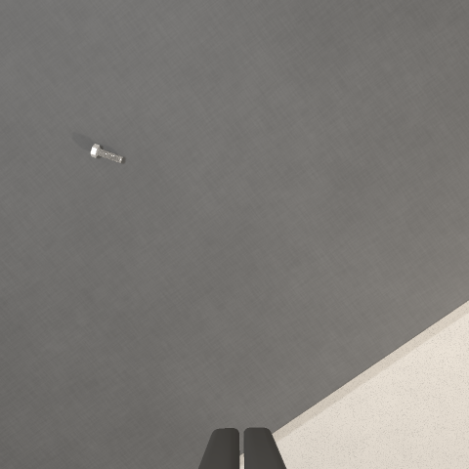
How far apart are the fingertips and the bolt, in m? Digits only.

0.311

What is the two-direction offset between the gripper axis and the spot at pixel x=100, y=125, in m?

0.092 to the left, 0.058 up

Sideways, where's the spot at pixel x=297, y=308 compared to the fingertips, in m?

0.042 to the right

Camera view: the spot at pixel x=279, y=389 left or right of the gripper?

right

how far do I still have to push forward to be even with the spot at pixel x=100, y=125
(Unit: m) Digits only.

0.301

